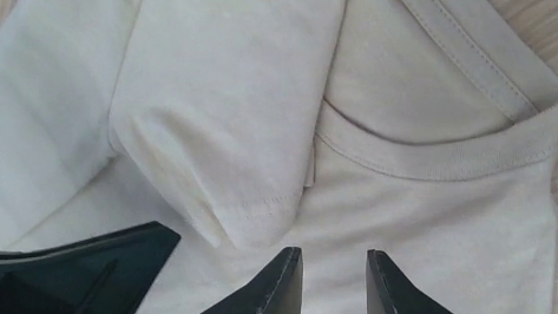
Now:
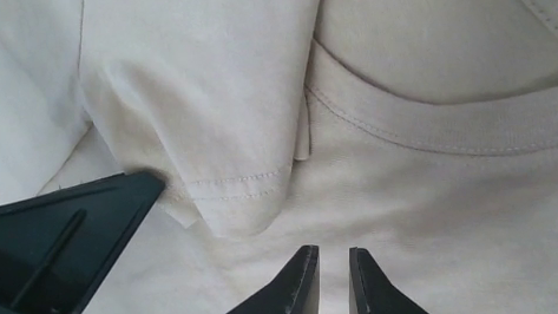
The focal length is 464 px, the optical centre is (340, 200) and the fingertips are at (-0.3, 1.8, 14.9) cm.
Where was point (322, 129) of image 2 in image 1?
[325, 163]
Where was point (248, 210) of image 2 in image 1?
[267, 226]
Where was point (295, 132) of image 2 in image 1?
[307, 165]
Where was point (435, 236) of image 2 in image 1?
[411, 241]
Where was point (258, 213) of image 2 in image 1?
[276, 228]
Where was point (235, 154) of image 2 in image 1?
[258, 182]
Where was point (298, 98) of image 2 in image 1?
[310, 140]
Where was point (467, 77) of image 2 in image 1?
[434, 127]
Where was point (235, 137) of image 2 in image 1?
[258, 169]
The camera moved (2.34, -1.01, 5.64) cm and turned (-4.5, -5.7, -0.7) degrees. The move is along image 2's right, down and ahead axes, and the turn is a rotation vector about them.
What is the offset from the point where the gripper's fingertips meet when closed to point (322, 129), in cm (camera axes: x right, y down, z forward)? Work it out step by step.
In image 1: (325, 163)
Lens distortion: small
With the camera's turn undone = (325, 163) rotated by (4.5, 5.7, 0.7) degrees = (372, 126)
Disparity in x = 372 − 322 = 50 px
Pixels from centre = 372 − 340 = 32 px
Depth = (focal length × move right − pixels from centre × move ahead) / disparity = (464 × 2.34 − 32 × 5.64) / 50 = (1085.76 − 180.48) / 50 = 905.28 / 50 = 18.1 cm
Right of the camera = (x − centre x) × depth / focal length = (322 − 340) × 18.1 / 464 = -0.7 cm
Down from the camera = (y − centre y) × depth / focal length = (129 − 200) × 18.1 / 464 = -2.8 cm
From the fingertips = (right, down, depth) − fingertips = (-0.7, -2.8, 18.1) − (-0.3, 1.8, 14.9) = (-0.4, -4.6, 3.2) cm
Between the fingers? no
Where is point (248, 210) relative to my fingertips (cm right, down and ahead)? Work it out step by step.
In image 1: (267, 226)
Lens distortion: small
With the camera's turn undone = (267, 226) rotated by (4.5, 5.7, 0.7) degrees = (314, 189)
Disparity in x = 314 − 248 = 66 px
Pixels from centre = 314 − 340 = -26 px
Depth = (focal length × move right − pixels from centre × move ahead) / disparity = (464 × 2.34 − (-26) × 5.64) / 66 = (1085.76 − (-146.64)) / 66 = 1232.4 / 66 = 18.7 cm
Right of the camera = (x − centre x) × depth / focal length = (248 − 340) × 18.7 / 464 = -3.7 cm
Down from the camera = (y − centre y) × depth / focal length = (210 − 200) × 18.7 / 464 = 0.4 cm
From the fingertips = (right, down, depth) − fingertips = (-3.7, 0.4, 18.7) − (-0.3, 1.8, 14.9) = (-3.4, -1.4, 3.8) cm
Between the fingers? no
